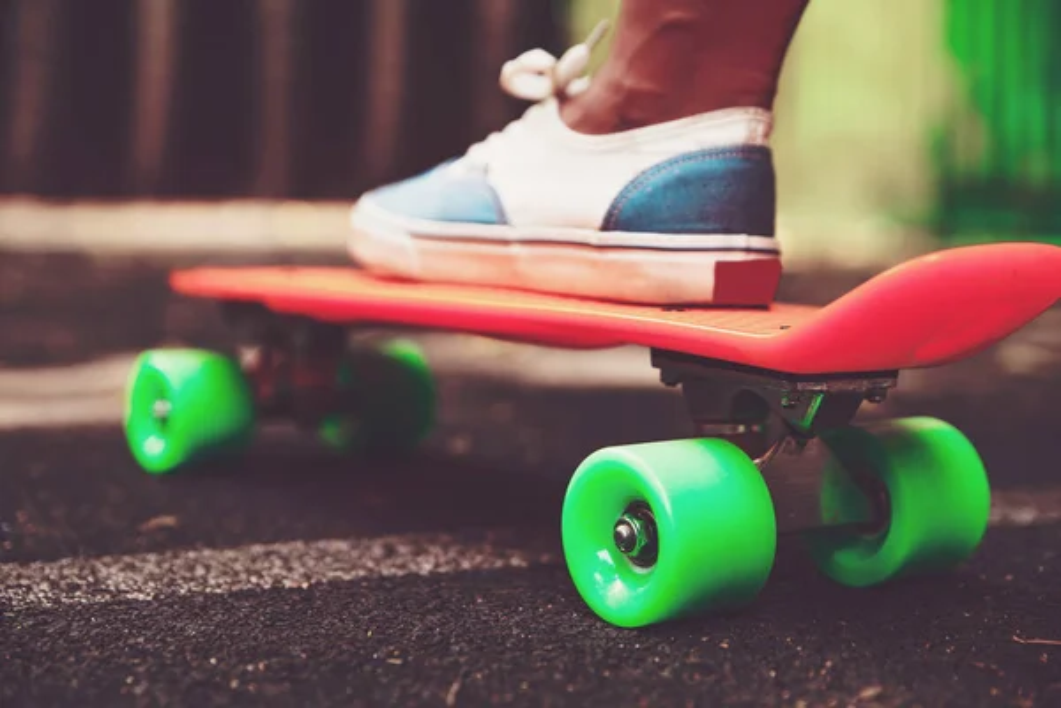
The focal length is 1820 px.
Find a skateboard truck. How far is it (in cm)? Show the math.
Position in the image: (782, 427)
Edge pixels: (653, 349), (886, 498)
Span in the image = √((886 − 653)² + (498 − 349)²) = 277 px
True span ≈ 10.6 cm
Distance from the camera = focal length × true span / span in the image = 1820 × 10.6 / 277 = 69.6 cm
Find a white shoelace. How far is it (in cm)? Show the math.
Position in the image: (540, 84)
Edge pixels: (465, 154), (607, 22)
Span in the image = √((607 − 465)² + (154 − 22)²) = 194 px
True span ≈ 8.7 cm
Distance from the camera = focal length × true span / span in the image = 1820 × 8.7 / 194 = 81.6 cm
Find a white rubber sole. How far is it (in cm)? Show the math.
Position in the image: (572, 259)
Edge pixels: (349, 245), (780, 273)
Span in the image = √((780 − 349)² + (273 − 245)²) = 432 px
True span ≈ 18.4 cm
Distance from the camera = focal length × true span / span in the image = 1820 × 18.4 / 432 = 77.5 cm
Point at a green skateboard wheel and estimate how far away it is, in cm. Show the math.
Position in the image: (667, 530)
Edge pixels: (564, 544), (773, 517)
Span in the image = √((773 − 564)² + (544 − 517)²) = 211 px
True span ≈ 7.6 cm
Distance from the camera = focal length × true span / span in the image = 1820 × 7.6 / 211 = 65.6 cm
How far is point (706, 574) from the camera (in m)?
0.64
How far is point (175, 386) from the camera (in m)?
0.91
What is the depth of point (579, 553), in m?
0.68
